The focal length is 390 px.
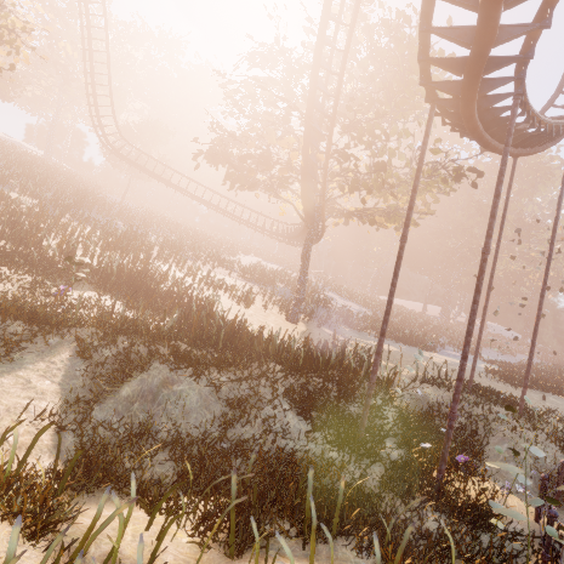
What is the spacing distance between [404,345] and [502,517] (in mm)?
23606

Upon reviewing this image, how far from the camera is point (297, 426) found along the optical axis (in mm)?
9948

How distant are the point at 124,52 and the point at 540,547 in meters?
68.1

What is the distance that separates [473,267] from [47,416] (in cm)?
6371

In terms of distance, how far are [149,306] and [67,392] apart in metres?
7.28

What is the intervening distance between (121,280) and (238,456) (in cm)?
1109

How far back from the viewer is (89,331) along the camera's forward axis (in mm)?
10938

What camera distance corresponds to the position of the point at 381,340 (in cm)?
1024

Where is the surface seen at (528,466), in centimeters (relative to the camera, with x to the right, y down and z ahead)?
(725, 536, 1122)

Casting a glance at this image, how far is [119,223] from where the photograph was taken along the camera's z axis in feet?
111

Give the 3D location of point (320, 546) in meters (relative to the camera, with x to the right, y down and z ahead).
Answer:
(0.64, 4.04, 6.27)

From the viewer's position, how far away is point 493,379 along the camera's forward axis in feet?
75.5

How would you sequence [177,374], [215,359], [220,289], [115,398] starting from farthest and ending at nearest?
[220,289], [215,359], [177,374], [115,398]

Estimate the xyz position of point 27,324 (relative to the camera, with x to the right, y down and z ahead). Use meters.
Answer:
(-6.23, 0.99, 10.28)

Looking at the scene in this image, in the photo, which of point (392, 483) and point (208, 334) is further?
point (208, 334)

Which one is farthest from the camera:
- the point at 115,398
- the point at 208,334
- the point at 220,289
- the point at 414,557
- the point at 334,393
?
the point at 220,289

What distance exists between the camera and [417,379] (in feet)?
57.0

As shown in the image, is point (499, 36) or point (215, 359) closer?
point (499, 36)

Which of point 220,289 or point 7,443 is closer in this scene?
point 7,443

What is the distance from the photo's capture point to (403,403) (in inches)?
549

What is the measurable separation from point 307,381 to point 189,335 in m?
4.94

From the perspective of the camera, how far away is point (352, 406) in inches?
457

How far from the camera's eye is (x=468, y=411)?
45.8 ft
